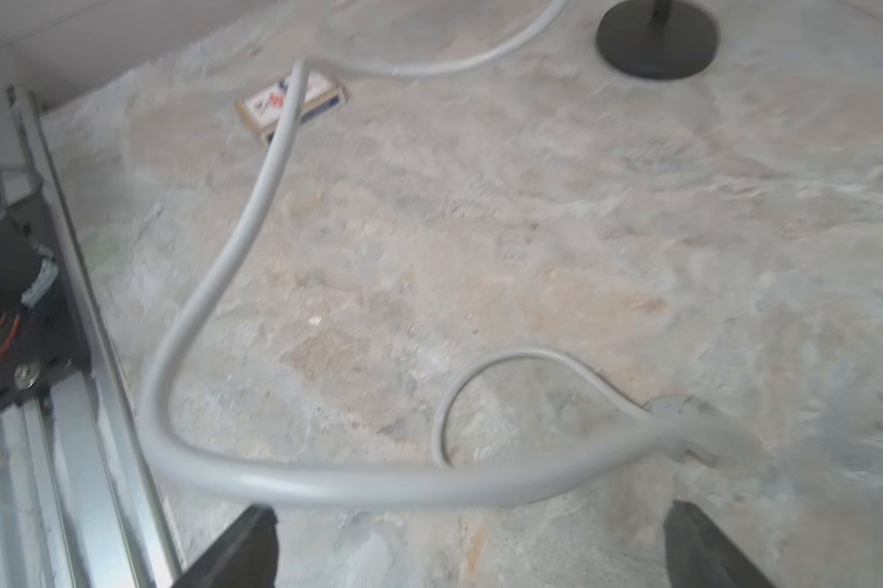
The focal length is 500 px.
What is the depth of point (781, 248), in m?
0.36
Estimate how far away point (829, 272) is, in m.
0.34
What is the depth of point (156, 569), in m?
0.28
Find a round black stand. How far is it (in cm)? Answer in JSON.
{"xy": [652, 49], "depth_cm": 47.6}
